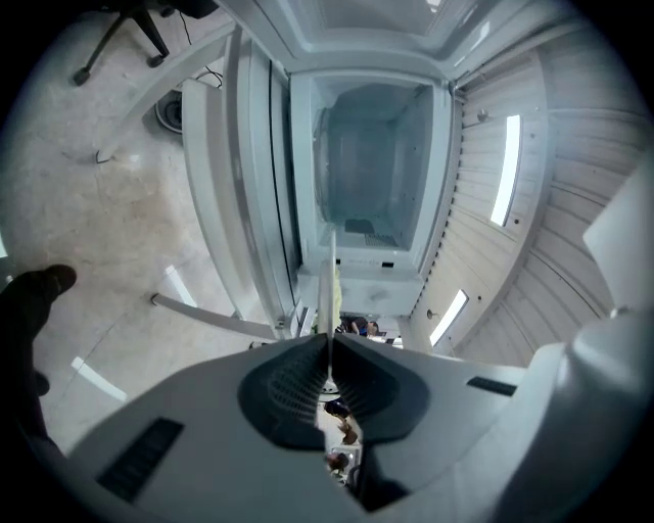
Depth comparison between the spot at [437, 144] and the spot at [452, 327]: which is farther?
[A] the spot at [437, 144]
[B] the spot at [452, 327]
B
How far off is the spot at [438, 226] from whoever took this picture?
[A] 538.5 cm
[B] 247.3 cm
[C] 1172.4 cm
B
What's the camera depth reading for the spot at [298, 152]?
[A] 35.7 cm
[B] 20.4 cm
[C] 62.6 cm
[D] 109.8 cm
B
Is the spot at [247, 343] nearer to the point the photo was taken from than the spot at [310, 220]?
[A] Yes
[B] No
B
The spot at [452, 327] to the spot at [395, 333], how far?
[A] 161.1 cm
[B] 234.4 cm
B
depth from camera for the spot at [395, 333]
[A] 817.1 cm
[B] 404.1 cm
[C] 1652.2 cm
B
